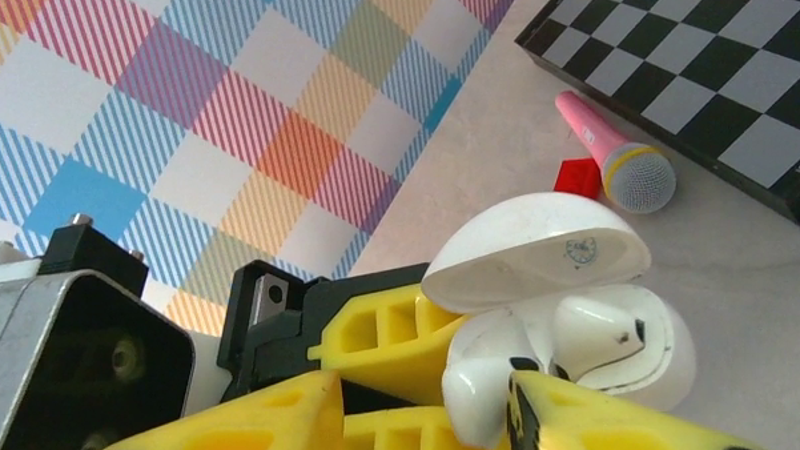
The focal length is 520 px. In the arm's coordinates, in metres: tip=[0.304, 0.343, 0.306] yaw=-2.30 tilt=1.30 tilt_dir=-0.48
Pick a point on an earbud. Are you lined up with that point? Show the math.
Earbud: at (595, 334)
Going straight down, the gripper lands at: (457, 411)
Offset right in the picture ≈ 0.027 m
Offset up in the picture ≈ 0.008 m
Picture right, in the arm's axes = (cos(yaw), sin(yaw)) = (cos(-2.30), sin(-2.30)) = (-0.666, -0.746)
Picture up, in the arm's axes = (-sin(yaw), cos(yaw)) = (0.746, -0.666)
Move = offset right × picture right + offset up × picture up = 0.027 × (-0.666, -0.746) + 0.008 × (0.746, -0.666) = (-0.012, -0.025) m
Target = tip + move = (0.304, 0.343) + (-0.012, -0.025) = (0.292, 0.318) m
Length of the move = √((-0.012)² + (-0.025)²) = 0.028 m
Lined up (within 0.02 m)? 0.028 ≥ 0.02, so no
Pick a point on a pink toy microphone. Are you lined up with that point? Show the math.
Pink toy microphone: at (639, 179)
Going straight down, the gripper lands at: (457, 411)
Offset right in the picture ≈ -0.003 m
Offset up in the picture ≈ 0.237 m
Picture right, in the arm's axes = (cos(yaw), sin(yaw)) = (cos(-2.30), sin(-2.30)) = (-0.666, -0.746)
Picture up, in the arm's axes = (-sin(yaw), cos(yaw)) = (0.746, -0.666)
Move = offset right × picture right + offset up × picture up = -0.003 × (-0.666, -0.746) + 0.237 × (0.746, -0.666) = (0.179, -0.156) m
Target = tip + move = (0.304, 0.343) + (0.179, -0.156) = (0.483, 0.187) m
Length of the move = √(0.179² + (-0.156)²) = 0.237 m
Lined up (within 0.02 m)? 0.237 ≥ 0.02, so no
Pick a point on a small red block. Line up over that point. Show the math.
Small red block: at (579, 177)
Going straight down, the gripper lands at: (457, 411)
Offset right in the picture ≈ -0.051 m (measured parallel to the ground, though from here the point appears right of the landing spot)
Offset up in the picture ≈ 0.283 m
Picture right, in the arm's axes = (cos(yaw), sin(yaw)) = (cos(-2.30), sin(-2.30)) = (-0.666, -0.746)
Picture up, in the arm's axes = (-sin(yaw), cos(yaw)) = (0.746, -0.666)
Move = offset right × picture right + offset up × picture up = -0.051 × (-0.666, -0.746) + 0.283 × (0.746, -0.666) = (0.245, -0.150) m
Target = tip + move = (0.304, 0.343) + (0.245, -0.150) = (0.549, 0.193) m
Length of the move = √(0.245² + (-0.150)²) = 0.287 m
Lined up to begin with (within 0.02 m)? 0.287 ≥ 0.02, so no
